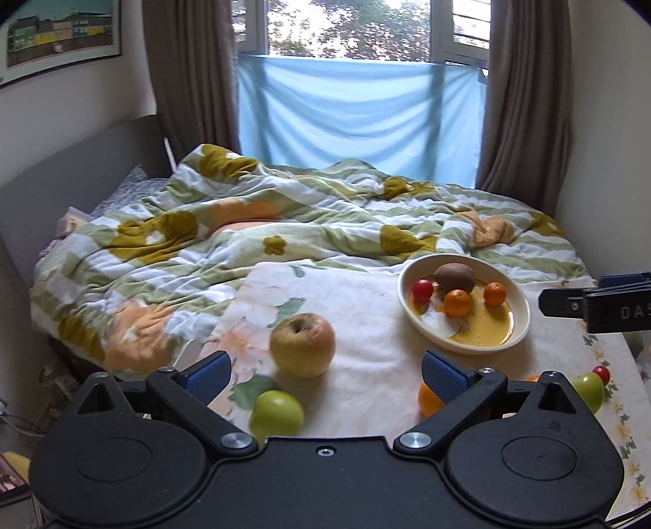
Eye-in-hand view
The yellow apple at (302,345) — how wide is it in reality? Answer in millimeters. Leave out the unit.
67
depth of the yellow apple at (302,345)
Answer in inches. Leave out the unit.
11.2
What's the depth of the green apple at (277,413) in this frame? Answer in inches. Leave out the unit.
9.5
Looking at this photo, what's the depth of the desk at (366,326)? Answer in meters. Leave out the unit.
0.377
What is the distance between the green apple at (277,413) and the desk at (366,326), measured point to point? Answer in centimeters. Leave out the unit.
17.5
